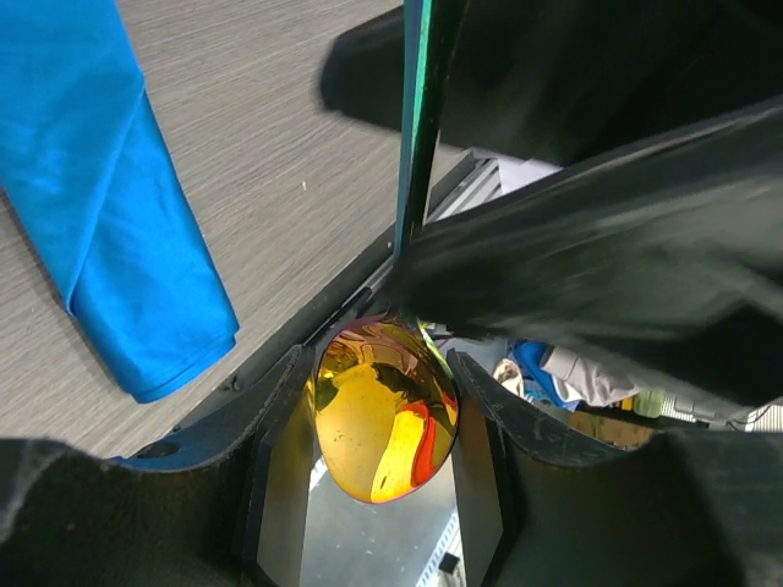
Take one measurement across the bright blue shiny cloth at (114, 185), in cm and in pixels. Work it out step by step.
Physical size ≈ 8.9 cm
Edge pixels: (21, 221), (172, 164)
Size in the image = √((172 - 21)² + (221 - 164)²) = 161 px
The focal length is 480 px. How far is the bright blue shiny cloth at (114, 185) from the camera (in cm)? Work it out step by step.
Depth = focal length × physical size / size in the image = 480 × 8.9 / 161 = 26.5 cm
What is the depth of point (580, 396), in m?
0.902
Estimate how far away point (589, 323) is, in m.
0.083
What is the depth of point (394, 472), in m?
0.119
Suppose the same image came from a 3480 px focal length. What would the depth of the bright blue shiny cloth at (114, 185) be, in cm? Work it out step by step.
Depth = focal length × physical size / size in the image = 3480 × 8.9 / 161 = 192.4 cm
